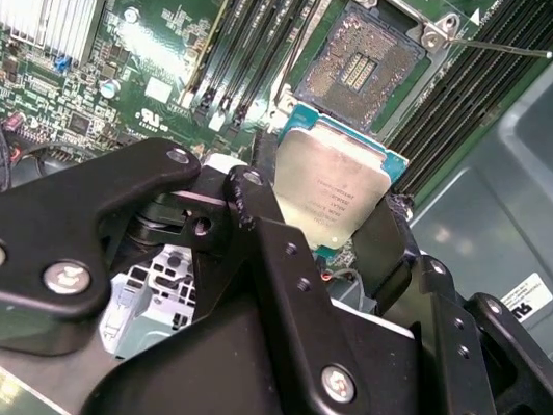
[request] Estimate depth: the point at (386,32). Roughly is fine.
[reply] About 22 centimetres.
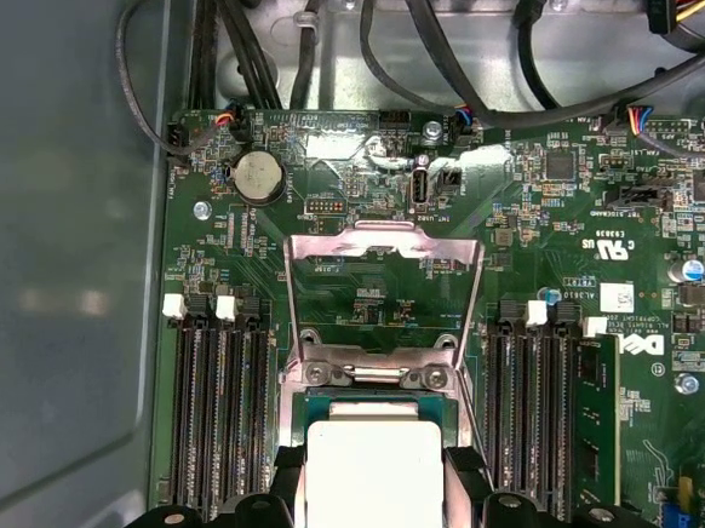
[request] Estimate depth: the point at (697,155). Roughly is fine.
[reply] About 18 centimetres.
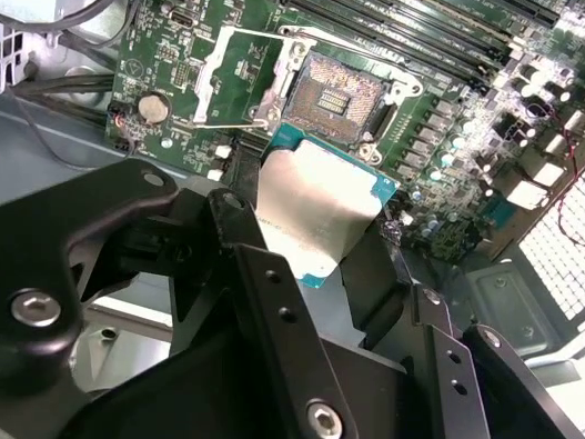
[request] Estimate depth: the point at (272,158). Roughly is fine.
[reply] About 14 centimetres.
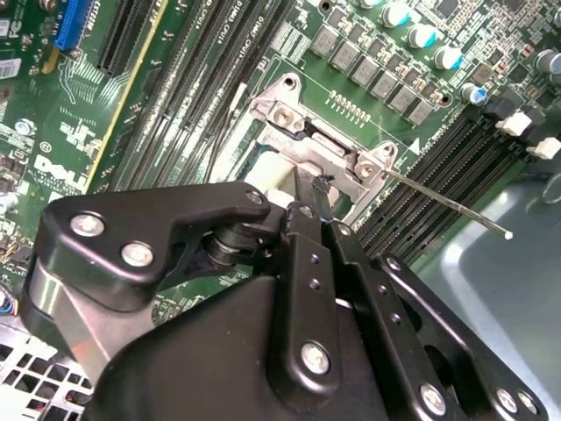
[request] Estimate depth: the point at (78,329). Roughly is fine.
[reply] About 6 centimetres.
